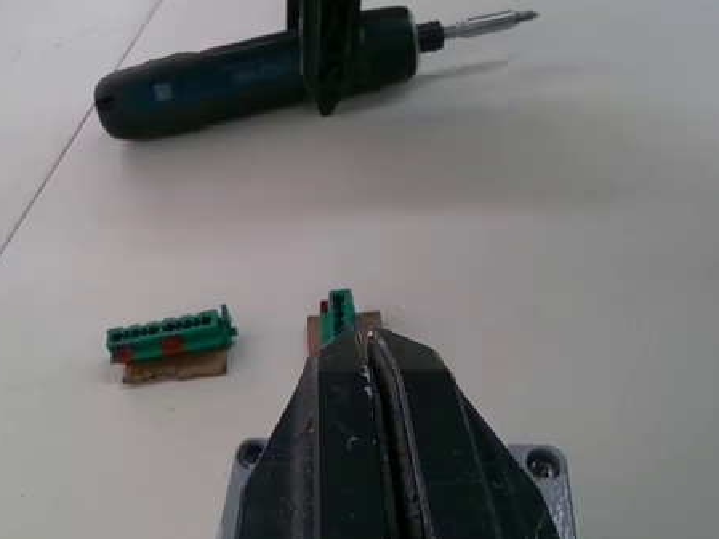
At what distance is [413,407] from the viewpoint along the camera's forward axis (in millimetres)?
69

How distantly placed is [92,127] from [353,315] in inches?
8.36

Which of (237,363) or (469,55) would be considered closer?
(237,363)

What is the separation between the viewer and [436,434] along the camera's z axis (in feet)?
0.215

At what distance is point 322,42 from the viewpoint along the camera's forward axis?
0.254 metres

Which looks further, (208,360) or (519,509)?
(208,360)

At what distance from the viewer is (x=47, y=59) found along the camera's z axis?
39.4cm

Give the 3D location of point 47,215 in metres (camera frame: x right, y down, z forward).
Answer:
(-0.146, -0.026, 0.284)

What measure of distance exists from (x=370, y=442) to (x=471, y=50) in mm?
308

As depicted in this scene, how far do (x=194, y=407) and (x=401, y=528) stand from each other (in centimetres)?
15.4

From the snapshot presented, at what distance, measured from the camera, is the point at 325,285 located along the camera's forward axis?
230 millimetres

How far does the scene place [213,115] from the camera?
0.307 m

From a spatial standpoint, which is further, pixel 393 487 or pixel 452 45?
pixel 452 45

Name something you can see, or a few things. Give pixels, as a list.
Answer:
- lid [538, 474]

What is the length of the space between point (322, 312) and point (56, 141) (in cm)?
20.5

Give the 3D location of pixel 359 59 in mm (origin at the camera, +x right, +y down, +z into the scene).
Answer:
(-1, -94, 288)

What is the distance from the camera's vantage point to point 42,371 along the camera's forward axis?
216mm

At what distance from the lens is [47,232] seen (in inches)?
10.80
